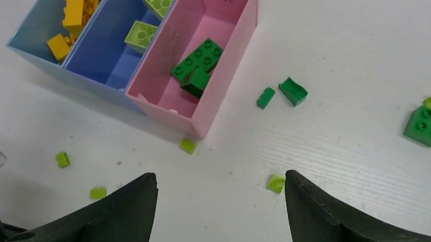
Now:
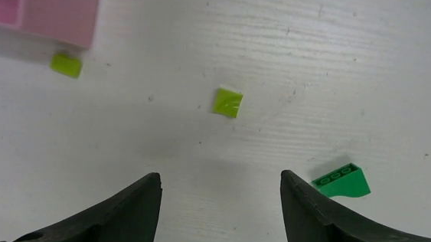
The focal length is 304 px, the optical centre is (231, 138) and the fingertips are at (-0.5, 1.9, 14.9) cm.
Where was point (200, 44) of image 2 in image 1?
[265, 147]
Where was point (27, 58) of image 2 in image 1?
[167, 139]
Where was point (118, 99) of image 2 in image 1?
[211, 170]
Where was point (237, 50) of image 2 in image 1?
[286, 155]
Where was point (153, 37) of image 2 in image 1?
[239, 139]
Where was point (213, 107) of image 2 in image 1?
[267, 185]
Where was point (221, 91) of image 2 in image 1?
[273, 176]
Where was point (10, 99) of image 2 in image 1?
[150, 159]
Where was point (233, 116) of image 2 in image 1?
[278, 193]
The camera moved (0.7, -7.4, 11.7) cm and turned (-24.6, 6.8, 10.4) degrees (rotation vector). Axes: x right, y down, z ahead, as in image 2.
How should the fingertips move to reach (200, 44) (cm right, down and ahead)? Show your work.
Same point in image 1: (265, 147)
Lens distortion: small
Without the rotation = (265, 147) rotated by (24.6, -6.8, -10.4) degrees = (218, 7)
Shift in y = 7 - 44 = -37 px
Pixels from centre = 7 - 138 = -131 px
Depth = (focal length · move down - pixels from centre · move ahead) / shift = (304 · (-7.4) - (-131) · 11.7) / (-37) = (-2249.6 - (-1532.7)) / (-37) = -716.9 / (-37) = 19.4 cm
Right of the camera = (x - centre x) · depth / focal length = (200 - 231) · 19.4 / 304 = -2.0 cm
Down from the camera = (y - centre y) · depth / focal length = (44 - 138) · 19.4 / 304 = -6.0 cm
From the fingertips = (right, down, depth) - fingertips = (-2.0, -6.0, 19.4) - (-0.5, 1.9, 14.9) = (-1.5, -7.9, 4.5) cm
Between the fingers? no
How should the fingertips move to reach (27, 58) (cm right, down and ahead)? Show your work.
Same point in image 1: (167, 139)
Lens distortion: small
Without the rotation = (167, 139) rotated by (24.6, -6.8, -10.4) degrees = (109, 16)
Shift in x = 109 - 27 = 82 px
Pixels from centre = 109 - 231 = -122 px
Depth = (focal length · move right - pixels from centre · move ahead) / shift = (304 · 0.7 - (-122) · 11.7) / 82 = (212.8 - (-1427.4)) / 82 = 1640.2 / 82 = 20.0 cm
Right of the camera ≈ -13.6 cm
Down from the camera ≈ -5.3 cm
From the fingertips = (right, down, depth) - fingertips = (-13.6, -5.3, 20.0) - (-0.5, 1.9, 14.9) = (-13.1, -7.2, 5.1) cm
Between the fingers? no
